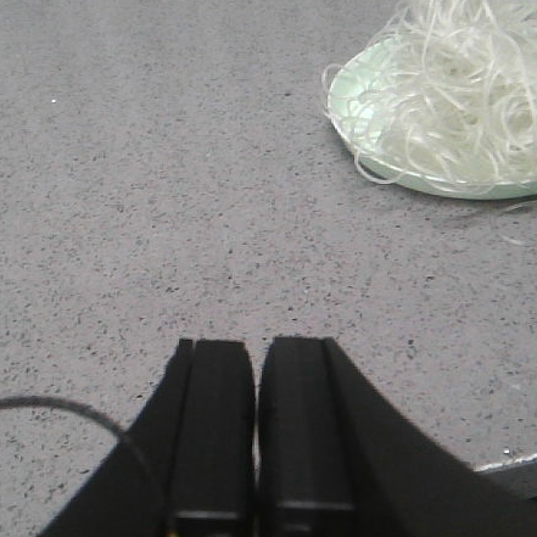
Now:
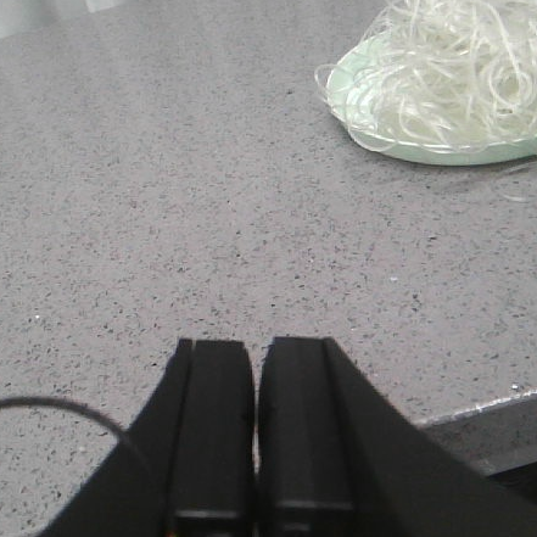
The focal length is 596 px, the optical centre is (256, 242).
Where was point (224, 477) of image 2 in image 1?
on the gripper
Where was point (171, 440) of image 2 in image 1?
on the gripper
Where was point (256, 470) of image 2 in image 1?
on the gripper
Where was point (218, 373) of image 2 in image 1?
on the gripper
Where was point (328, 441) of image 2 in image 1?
on the gripper
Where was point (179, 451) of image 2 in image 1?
on the gripper
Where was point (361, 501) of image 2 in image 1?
on the gripper
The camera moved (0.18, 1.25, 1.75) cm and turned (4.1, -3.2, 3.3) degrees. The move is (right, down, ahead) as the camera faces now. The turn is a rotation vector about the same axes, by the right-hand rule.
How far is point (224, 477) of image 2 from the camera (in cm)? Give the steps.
Same point in image 1: it moves with the camera, so can't triangulate
Depth by eye: about 7.8 cm
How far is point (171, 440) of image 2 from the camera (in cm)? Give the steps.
Same point in image 1: it moves with the camera, so can't triangulate
Depth by eye: about 8.2 cm
